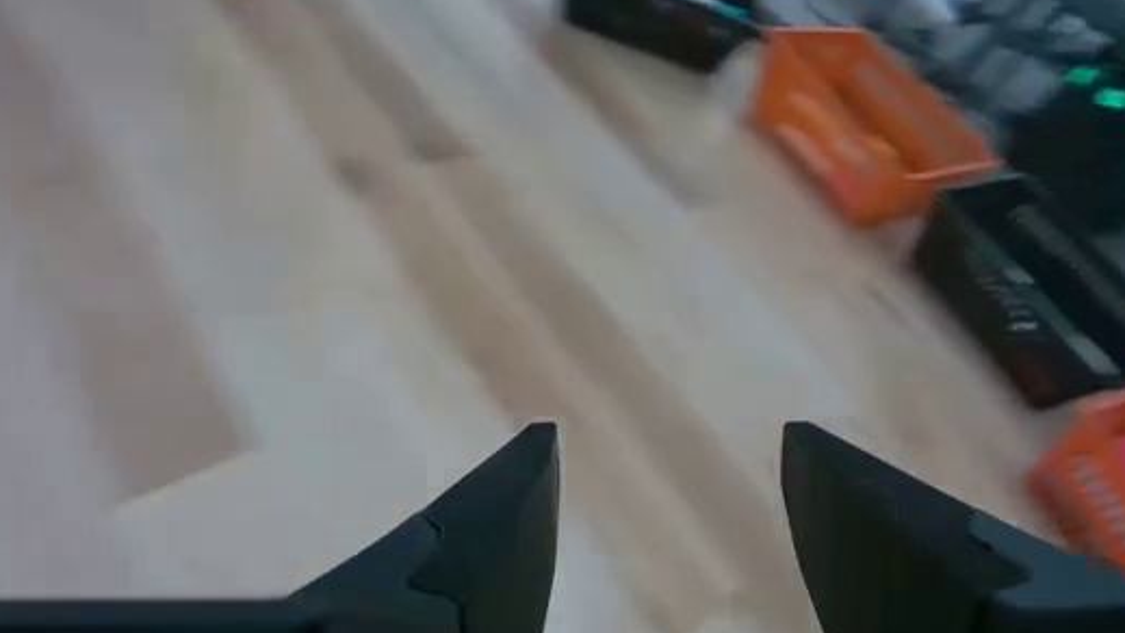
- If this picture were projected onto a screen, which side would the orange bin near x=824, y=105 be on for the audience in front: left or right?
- right
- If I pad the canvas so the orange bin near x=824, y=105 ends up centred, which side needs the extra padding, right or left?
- right
